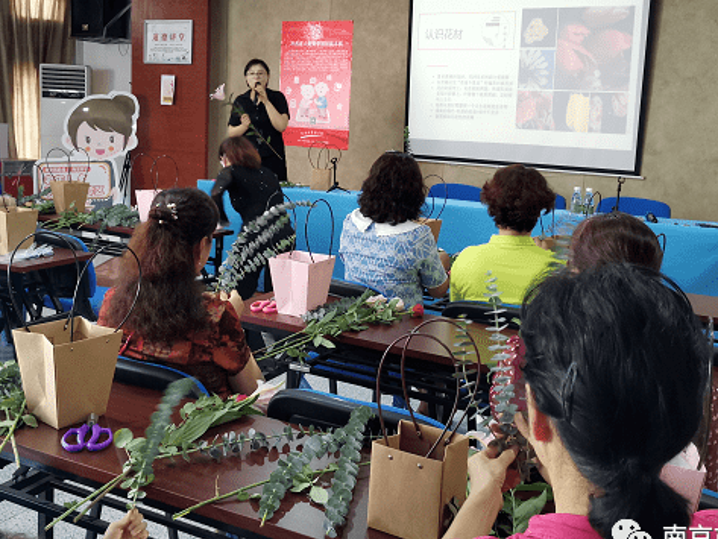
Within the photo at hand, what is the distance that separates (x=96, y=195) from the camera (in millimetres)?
5679

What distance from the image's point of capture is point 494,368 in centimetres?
135

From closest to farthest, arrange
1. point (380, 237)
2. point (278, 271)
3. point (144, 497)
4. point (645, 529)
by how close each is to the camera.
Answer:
point (645, 529) < point (144, 497) < point (278, 271) < point (380, 237)

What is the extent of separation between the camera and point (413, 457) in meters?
1.13

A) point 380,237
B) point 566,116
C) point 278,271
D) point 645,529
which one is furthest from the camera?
point 566,116

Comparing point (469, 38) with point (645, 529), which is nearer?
point (645, 529)

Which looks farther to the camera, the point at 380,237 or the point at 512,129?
the point at 512,129

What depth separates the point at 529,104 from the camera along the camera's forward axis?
259 inches

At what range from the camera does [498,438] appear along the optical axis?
1.08 meters

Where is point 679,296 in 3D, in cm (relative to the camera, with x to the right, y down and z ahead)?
(33, 3, 79)

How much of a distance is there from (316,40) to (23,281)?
15.9 feet

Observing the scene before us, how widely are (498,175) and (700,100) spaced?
3.83 metres

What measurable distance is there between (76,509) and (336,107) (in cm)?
656

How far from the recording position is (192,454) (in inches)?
56.8

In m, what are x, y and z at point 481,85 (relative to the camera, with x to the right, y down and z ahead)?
(1.10, -1.65, 6.75)

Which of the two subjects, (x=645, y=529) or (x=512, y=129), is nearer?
(x=645, y=529)

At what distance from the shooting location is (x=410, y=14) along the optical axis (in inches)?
274

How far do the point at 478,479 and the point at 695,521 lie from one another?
276mm

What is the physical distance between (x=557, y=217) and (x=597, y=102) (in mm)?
2370

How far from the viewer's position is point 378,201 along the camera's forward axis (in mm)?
2969

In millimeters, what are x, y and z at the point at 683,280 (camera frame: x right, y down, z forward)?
(1800, 57, 4252)

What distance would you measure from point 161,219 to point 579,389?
1.37m

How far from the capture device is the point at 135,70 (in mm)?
8358
